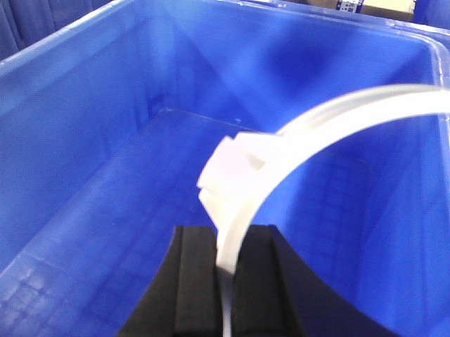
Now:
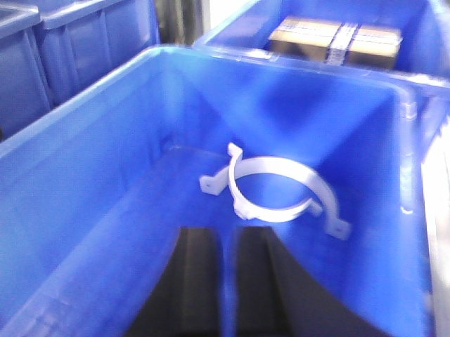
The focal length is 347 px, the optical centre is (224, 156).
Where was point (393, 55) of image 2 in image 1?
[411, 11]
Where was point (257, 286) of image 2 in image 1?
on the gripper
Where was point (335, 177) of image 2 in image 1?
[345, 146]
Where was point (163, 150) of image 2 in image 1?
[151, 112]
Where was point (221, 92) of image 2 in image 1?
[220, 44]
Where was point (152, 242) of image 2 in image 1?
[139, 216]
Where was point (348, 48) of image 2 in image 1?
[361, 3]
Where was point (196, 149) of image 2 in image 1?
[189, 112]
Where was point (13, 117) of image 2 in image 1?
out of view
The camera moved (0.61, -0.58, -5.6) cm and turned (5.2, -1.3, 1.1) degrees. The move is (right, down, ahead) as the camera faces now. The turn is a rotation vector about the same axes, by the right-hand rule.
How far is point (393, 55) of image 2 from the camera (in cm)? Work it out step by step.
In image 1: (411, 11)
Lens distortion: small
With the camera's turn undone = (411, 11) rotated by (-5.2, 1.3, -1.1) degrees = (412, 42)
Shift in x = 412 - 393 = 19 px
Pixels from centre = 412 - 224 = 188 px
Depth = (focal length · move right - pixels from centre · move ahead) / shift = (347 · 0.61 - 188 · (-5.6)) / 19 = (211.67 - (-1052.8)) / 19 = 1264.47 / 19 = 66.6 cm
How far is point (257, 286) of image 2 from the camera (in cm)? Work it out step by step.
In image 1: it moves with the camera, so can't triangulate
Estimated depth ≈ 8.6 cm
